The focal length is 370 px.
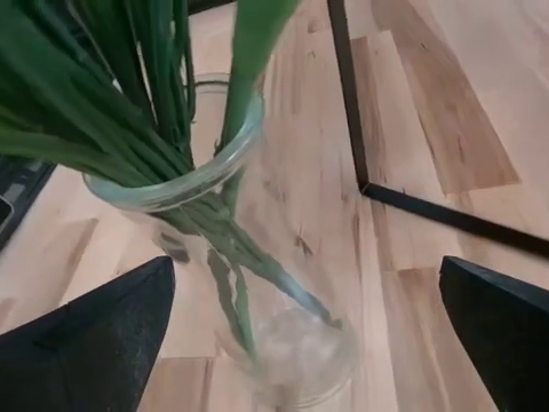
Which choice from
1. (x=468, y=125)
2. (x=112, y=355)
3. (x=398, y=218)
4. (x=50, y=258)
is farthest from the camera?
(x=50, y=258)

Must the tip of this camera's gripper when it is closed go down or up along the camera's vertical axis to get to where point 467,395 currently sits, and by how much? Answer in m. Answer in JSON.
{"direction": "down", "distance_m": 0.062}

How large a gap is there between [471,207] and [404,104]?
4.53 inches

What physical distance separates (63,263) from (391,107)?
0.944 feet

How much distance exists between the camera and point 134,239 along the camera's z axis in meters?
0.28

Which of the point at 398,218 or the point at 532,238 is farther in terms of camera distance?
the point at 398,218

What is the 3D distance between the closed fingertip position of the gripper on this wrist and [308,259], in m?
0.12

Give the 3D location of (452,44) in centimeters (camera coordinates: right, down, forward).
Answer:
(16.2, -14.7, 33.1)

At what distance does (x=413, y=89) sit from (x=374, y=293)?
18.9 centimetres

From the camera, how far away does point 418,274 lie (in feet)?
0.65

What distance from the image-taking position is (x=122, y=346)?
0.08 m

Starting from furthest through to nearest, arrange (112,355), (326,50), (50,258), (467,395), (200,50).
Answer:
(200,50) > (326,50) > (50,258) > (467,395) > (112,355)

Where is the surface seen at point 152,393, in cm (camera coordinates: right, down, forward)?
(-6.5, 10.0, 19.6)

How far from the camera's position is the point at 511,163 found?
226mm

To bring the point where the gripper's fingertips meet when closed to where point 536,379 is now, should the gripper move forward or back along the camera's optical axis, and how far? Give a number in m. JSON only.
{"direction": "back", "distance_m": 0.037}

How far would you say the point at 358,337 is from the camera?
0.18 m

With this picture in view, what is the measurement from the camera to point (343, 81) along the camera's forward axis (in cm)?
18.9

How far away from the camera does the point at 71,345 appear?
0.06 m

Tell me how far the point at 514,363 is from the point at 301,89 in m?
0.31

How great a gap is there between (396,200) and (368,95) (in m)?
0.12

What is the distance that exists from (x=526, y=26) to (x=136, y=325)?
39.0 cm

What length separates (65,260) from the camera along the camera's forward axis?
289 millimetres

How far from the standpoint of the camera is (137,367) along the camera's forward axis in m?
0.09

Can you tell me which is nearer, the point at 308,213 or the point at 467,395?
the point at 467,395

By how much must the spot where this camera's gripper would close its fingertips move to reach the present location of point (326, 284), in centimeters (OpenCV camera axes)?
(1.8, 2.6, 10.0)

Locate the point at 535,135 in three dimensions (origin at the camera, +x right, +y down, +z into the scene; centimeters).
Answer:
(16.9, -4.6, 23.5)
